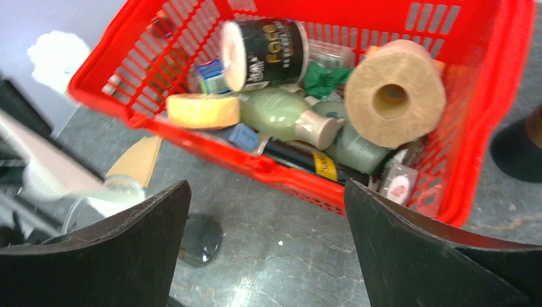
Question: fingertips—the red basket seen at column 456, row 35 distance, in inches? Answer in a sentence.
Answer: Measured at the fingertips, my distance to the red basket seen at column 456, row 35 is 14.3 inches.

